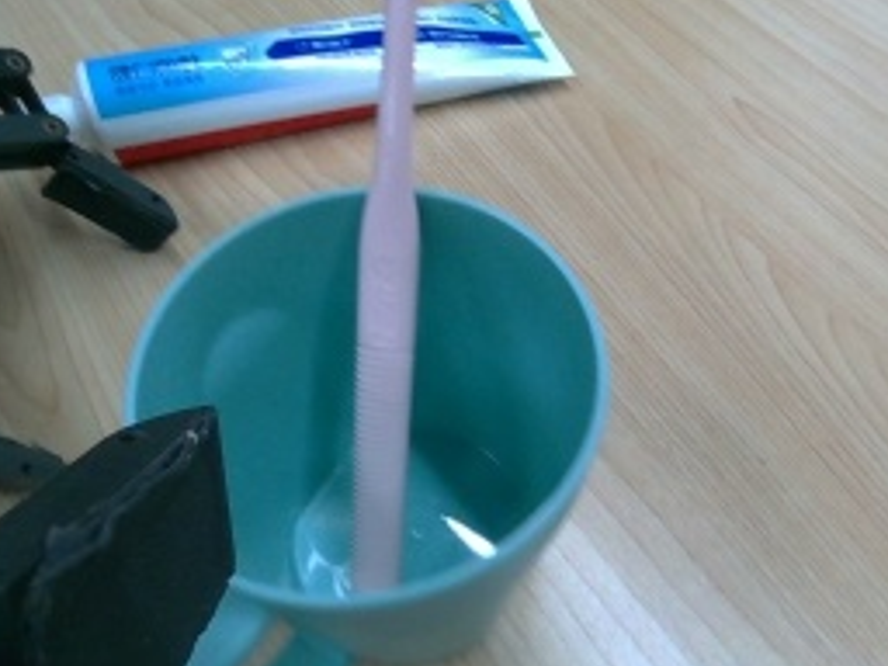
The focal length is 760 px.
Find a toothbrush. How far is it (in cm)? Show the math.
Position in the image: (386, 223)
Opposite edges: (358, 283), (417, 285)
Size in the image = √((417 − 358)² + (285 − 283)²) = 59 px
True size ≈ 1.3 cm
Depth = focal length × true size / size in the image = 760 × 1.3 / 59 = 16.7 cm
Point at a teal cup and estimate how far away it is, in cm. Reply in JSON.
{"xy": [244, 348], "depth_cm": 17.0}
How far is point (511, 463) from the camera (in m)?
0.22
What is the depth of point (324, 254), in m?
0.17
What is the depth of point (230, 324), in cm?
16.3
